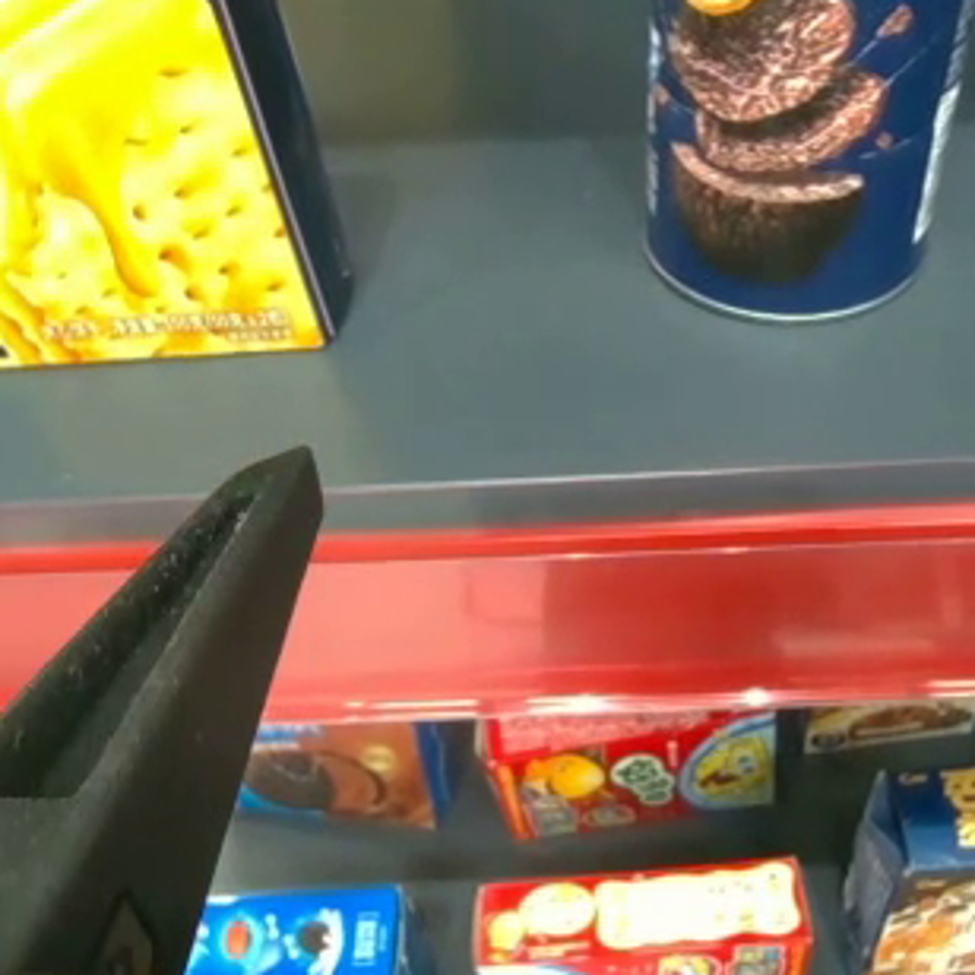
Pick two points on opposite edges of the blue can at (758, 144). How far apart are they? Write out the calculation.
Physical size ≈ 6.1 cm
Opposite edges: (649, 143), (937, 148)
Size in the image = sqrt((937 - 649)^2 + (148 - 143)^2) = 288 px
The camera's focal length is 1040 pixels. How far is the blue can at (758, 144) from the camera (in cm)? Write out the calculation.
Depth = focal length * physical size / size in the image = 1040 * 6.1 / 288 = 22.0 cm
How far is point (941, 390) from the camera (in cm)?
22.5
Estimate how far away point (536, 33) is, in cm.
32.5
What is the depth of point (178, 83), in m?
0.196
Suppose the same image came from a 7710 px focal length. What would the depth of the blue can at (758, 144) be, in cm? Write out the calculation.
Depth = focal length * physical size / size in the image = 7710 * 6.1 / 288 = 163.3 cm
